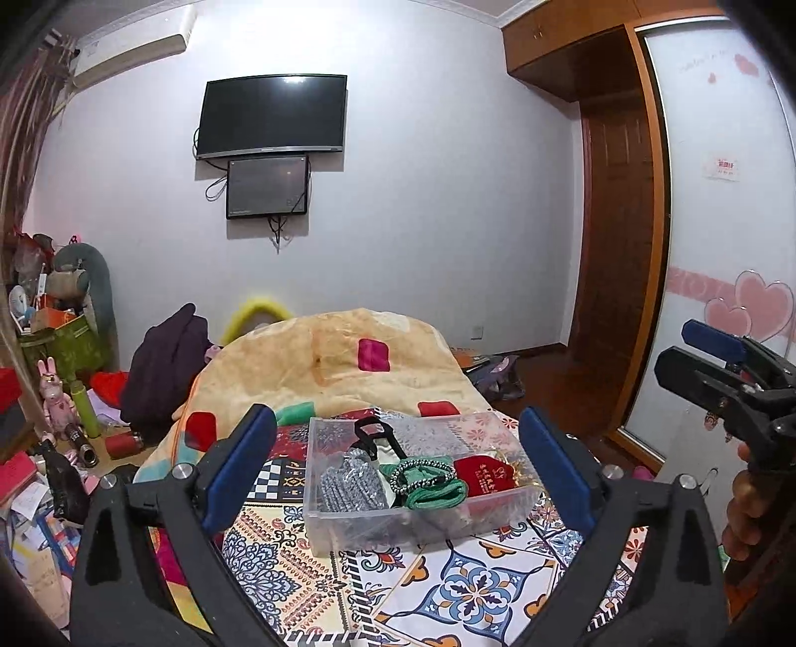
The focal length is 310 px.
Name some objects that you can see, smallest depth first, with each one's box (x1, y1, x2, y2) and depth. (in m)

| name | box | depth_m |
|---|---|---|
| green rolled cloth | [379, 456, 468, 510] | 0.248 |
| gray knitted item | [320, 449, 388, 512] | 0.276 |
| clear plastic box | [303, 412, 541, 556] | 0.512 |
| beige blanket | [136, 309, 489, 481] | 0.739 |
| black flat-screen television | [196, 74, 347, 159] | 1.162 |

